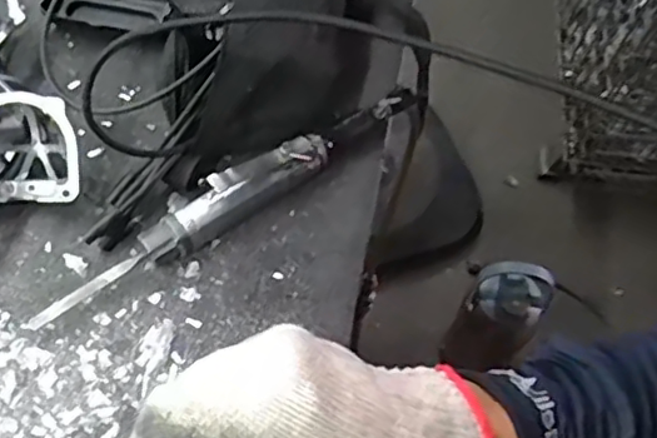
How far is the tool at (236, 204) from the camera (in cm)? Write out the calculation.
Opposite edges: (24, 327), (389, 96)
Physical size across the view ~ 31.7 cm
Apparent size = sqrt((389 - 24)**2 + (327 - 96)**2) = 432 px
Focal length ~ 720 px
Distance from the camera = focal length * physical size / apparent size = 720 * 31.7 / 432 = 52.8 cm
